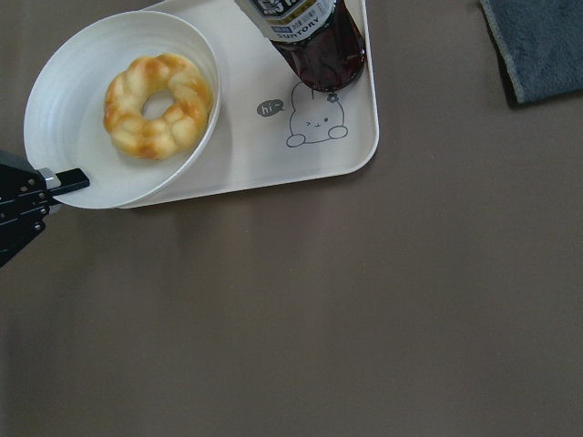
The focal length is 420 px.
Query: What would you say the width of the donut @ (157, 138) is in millimetres?
Result: 101 mm, roughly.
